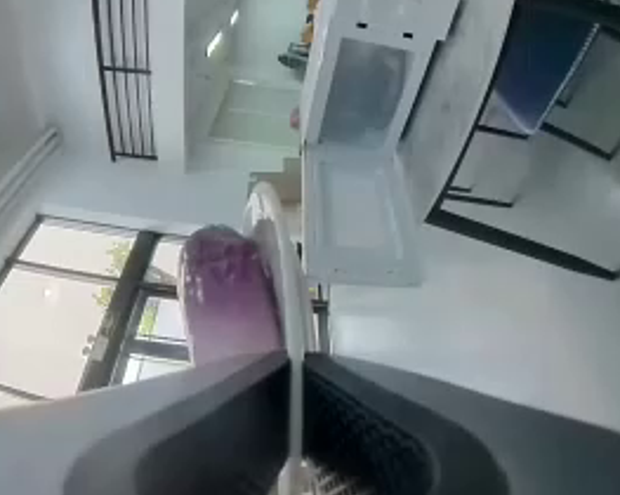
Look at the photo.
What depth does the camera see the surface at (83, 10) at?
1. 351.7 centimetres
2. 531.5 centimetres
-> 1
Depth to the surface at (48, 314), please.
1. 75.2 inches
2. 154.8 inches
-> 2
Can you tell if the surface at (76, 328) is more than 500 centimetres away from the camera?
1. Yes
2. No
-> 2
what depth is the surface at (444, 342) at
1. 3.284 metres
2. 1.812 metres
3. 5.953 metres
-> 2
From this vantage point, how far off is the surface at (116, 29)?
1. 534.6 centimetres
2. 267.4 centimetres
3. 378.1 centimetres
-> 3
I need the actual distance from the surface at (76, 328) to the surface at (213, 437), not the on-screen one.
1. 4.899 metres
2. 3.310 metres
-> 1
